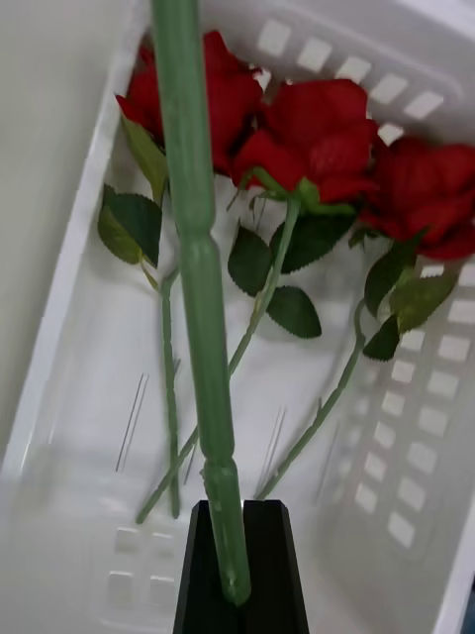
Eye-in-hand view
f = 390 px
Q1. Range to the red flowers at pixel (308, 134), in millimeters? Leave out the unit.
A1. 214

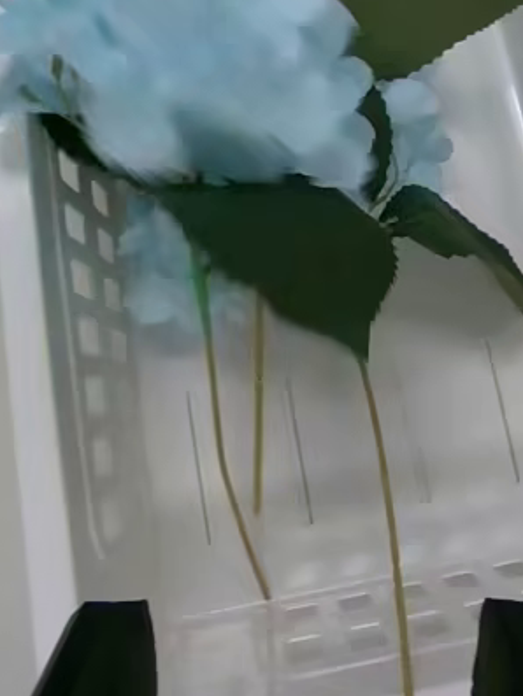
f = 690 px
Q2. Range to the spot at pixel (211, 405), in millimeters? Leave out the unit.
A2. 359

